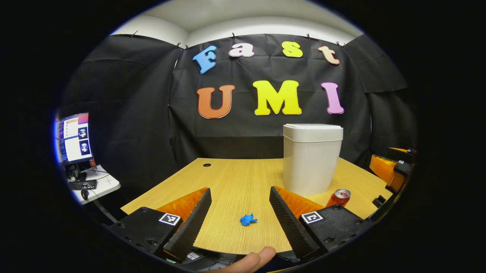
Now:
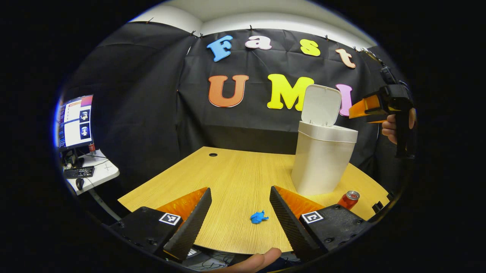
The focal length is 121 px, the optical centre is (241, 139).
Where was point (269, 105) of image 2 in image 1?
[256, 112]
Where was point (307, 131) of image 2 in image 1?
[290, 134]
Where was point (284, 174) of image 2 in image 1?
[276, 178]
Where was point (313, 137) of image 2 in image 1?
[295, 140]
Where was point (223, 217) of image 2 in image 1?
[216, 221]
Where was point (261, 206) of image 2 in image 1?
[250, 209]
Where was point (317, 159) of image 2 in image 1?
[302, 161]
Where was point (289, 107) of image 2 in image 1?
[276, 112]
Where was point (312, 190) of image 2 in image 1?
[302, 192]
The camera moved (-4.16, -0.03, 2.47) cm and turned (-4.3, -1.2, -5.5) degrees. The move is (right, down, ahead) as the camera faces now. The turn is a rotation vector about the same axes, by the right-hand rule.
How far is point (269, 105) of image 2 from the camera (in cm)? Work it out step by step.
Same point in image 1: (256, 112)
Lens distortion: too large to triangulate
Estimated depth ≈ 76.5 cm
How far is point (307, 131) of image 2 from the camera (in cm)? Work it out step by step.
Same point in image 1: (290, 134)
Lens distortion: too large to triangulate
Estimated depth ≈ 33.4 cm
